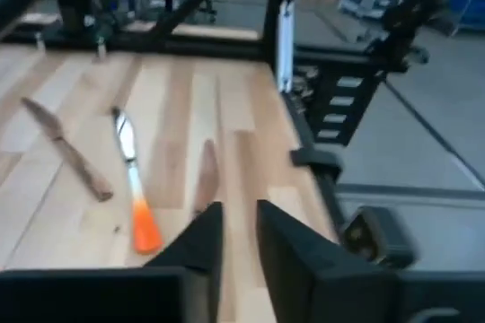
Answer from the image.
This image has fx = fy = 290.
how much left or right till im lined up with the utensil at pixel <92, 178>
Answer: Left: 0.137 meters.
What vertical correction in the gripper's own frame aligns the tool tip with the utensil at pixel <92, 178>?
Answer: Down: 0.061 meters.
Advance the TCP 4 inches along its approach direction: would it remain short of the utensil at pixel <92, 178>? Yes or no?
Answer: Yes.
